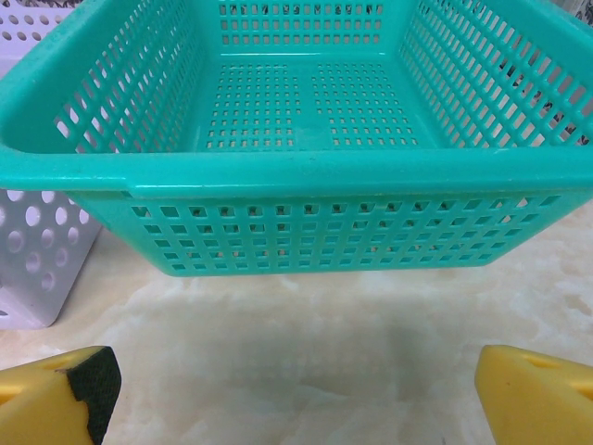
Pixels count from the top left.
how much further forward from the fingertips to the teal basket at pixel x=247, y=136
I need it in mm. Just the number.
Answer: 223
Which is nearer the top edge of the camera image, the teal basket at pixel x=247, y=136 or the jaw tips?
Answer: the teal basket at pixel x=247, y=136
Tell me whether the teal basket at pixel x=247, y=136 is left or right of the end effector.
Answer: left
